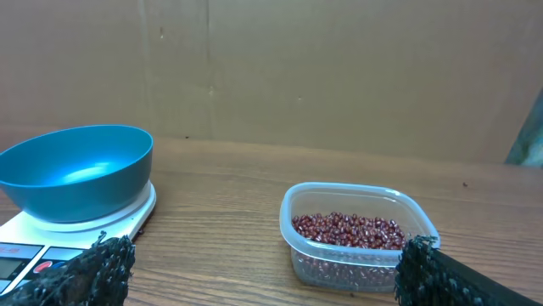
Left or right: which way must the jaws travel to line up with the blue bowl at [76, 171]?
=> Going by the photo, left.
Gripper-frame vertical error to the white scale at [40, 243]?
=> The gripper should go 5.8 in down.
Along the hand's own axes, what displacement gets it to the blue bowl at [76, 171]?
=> It's 11.0 in left, 4.6 in down and 10.7 in forward.
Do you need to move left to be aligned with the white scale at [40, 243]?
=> Yep
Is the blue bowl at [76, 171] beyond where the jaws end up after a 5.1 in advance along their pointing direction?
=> Yep
